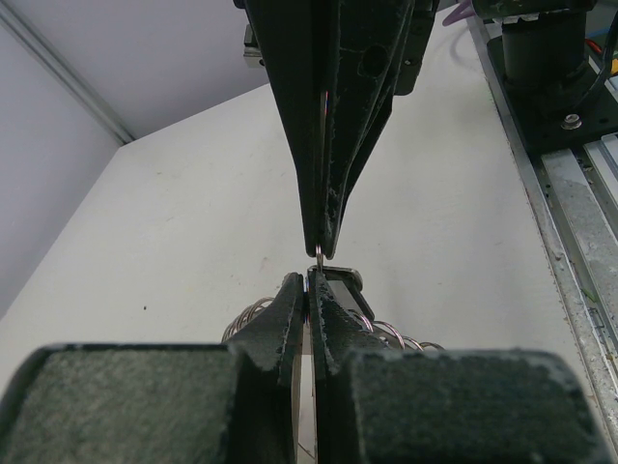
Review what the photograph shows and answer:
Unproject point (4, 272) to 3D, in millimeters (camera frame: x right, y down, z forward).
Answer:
(-481, 57, 590)

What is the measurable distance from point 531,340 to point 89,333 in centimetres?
44.4

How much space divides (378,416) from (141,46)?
820 mm

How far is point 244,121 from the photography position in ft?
1.972

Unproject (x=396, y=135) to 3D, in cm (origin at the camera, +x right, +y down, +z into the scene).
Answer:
(9.4, -10.8, 40.7)

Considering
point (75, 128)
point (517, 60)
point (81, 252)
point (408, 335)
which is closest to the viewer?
point (408, 335)

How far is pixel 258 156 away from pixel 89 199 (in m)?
0.388

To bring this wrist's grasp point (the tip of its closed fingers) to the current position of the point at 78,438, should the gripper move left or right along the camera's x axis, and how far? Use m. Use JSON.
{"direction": "left", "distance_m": 0.018}

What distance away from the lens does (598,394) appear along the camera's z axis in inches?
7.79

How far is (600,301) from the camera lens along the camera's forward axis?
0.225 metres

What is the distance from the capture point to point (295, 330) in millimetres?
91

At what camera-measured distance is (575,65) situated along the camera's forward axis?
322 millimetres

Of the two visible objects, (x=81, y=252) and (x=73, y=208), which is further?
(x=73, y=208)

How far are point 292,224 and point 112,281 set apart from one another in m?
0.259

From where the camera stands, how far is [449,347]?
24.6 centimetres

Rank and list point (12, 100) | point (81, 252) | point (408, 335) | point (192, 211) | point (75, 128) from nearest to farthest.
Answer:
point (408, 335)
point (192, 211)
point (81, 252)
point (12, 100)
point (75, 128)

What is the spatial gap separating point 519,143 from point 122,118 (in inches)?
31.30

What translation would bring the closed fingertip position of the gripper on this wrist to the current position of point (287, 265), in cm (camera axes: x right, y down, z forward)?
(-2.1, 1.0, 20.9)

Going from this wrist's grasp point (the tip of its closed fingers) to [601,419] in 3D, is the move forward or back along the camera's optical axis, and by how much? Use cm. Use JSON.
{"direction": "forward", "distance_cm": 4.2}

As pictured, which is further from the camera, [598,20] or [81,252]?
[81,252]

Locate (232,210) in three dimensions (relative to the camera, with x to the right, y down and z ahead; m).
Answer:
(-0.093, -0.031, 0.459)

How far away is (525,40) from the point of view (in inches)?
12.27

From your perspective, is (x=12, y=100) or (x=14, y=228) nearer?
(x=14, y=228)

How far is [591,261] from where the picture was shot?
242 millimetres

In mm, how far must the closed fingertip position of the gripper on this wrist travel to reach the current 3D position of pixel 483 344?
149

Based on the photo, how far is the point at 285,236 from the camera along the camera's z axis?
386 millimetres

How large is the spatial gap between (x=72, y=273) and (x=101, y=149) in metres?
0.360
